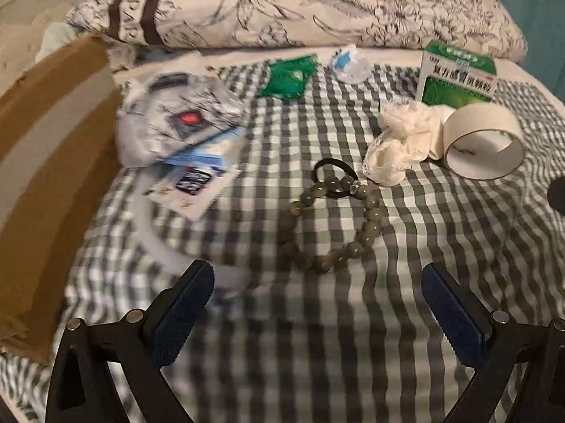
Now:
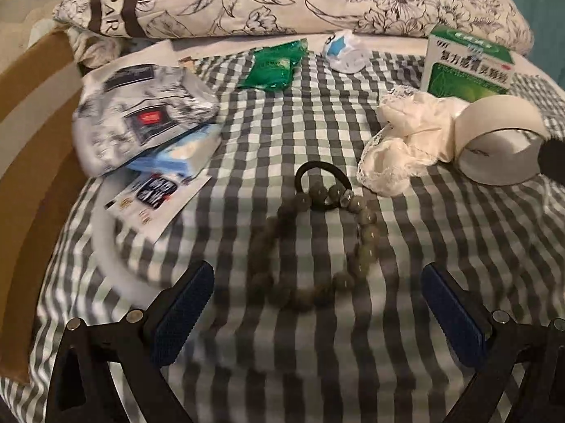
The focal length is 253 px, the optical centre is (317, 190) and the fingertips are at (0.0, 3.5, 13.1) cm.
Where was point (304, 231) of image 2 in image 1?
[322, 213]
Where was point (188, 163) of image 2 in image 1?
[223, 158]
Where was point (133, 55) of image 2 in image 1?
[167, 63]
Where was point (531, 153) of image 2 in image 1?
[512, 153]
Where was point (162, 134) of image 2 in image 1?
[201, 133]
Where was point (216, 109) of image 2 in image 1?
[243, 114]
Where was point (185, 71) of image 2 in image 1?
[214, 81]
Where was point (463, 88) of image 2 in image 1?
[452, 97]
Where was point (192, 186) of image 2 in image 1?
[226, 177]
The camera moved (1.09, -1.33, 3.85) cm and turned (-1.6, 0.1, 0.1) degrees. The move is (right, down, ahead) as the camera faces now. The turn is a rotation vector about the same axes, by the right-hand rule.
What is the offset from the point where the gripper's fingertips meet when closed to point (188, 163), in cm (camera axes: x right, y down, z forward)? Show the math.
Match in image 1: (223, 158)
Lens distortion: too large to triangulate
Depth ≈ 15.7 cm
Right of the camera ≈ -8.8 cm
Down from the camera ≈ -1.9 cm
From the fingertips = (right, down, depth) − fingertips = (-8.8, -1.9, 15.7) − (0.0, 3.5, 13.1) = (-8.8, -5.4, 2.6) cm
Between the fingers? no
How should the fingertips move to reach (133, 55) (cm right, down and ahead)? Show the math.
Match in image 1: (167, 63)
Lens distortion: too large to triangulate
Depth ≈ 13.9 cm
Right of the camera ≈ -14.6 cm
Down from the camera ≈ -10.8 cm
From the fingertips = (right, down, depth) − fingertips = (-14.6, -10.8, 13.9) − (0.0, 3.5, 13.1) = (-14.6, -14.3, 0.8) cm
Between the fingers? no
